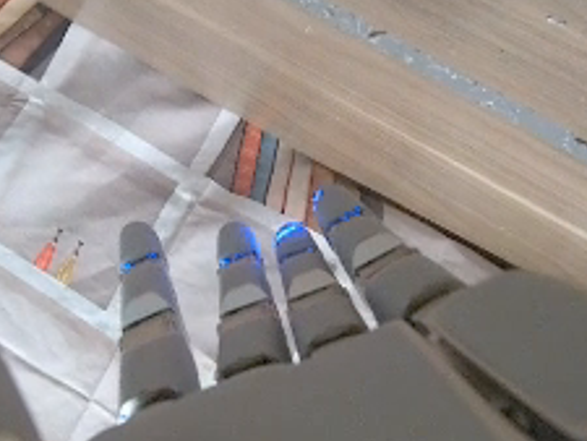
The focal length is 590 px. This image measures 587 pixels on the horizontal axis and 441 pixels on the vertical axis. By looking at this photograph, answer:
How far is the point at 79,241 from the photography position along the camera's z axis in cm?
53.4

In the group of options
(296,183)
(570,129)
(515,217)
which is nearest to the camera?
(570,129)

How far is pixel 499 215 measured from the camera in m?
0.433

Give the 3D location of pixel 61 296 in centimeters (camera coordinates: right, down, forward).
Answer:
(-21.8, 6.5, 52.3)

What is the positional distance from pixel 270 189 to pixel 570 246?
0.802 feet

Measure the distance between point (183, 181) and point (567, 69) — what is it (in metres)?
0.366

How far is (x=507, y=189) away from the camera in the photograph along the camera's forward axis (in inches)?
15.13

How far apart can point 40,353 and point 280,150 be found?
283 mm

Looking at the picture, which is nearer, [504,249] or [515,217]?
[515,217]

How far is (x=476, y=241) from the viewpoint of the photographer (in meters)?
0.515

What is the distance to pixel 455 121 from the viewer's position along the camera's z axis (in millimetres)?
338

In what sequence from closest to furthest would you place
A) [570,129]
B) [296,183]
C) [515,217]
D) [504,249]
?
1. [570,129]
2. [515,217]
3. [504,249]
4. [296,183]

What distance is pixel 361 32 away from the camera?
305 mm

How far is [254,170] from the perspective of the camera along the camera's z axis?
0.549m

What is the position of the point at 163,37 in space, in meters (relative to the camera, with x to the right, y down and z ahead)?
(-0.108, -0.136, 0.469)

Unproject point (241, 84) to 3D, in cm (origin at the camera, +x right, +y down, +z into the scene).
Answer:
(-4.4, -10.0, 47.2)

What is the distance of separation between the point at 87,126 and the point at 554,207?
1.333 feet

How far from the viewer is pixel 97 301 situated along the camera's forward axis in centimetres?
52.2

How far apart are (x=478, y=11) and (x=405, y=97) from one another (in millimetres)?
103

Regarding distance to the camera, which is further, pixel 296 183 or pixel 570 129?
pixel 296 183

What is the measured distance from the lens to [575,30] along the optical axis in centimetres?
22.8

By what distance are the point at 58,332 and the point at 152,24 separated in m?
0.267
